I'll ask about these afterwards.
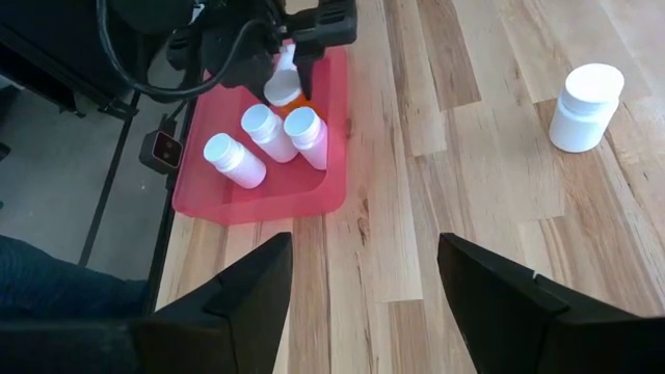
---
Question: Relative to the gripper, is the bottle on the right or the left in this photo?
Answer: right

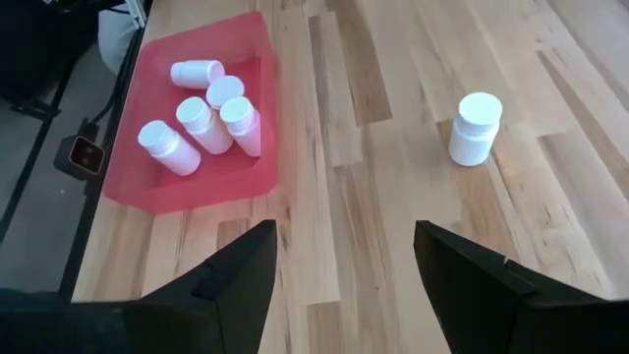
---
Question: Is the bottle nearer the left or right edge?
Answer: left

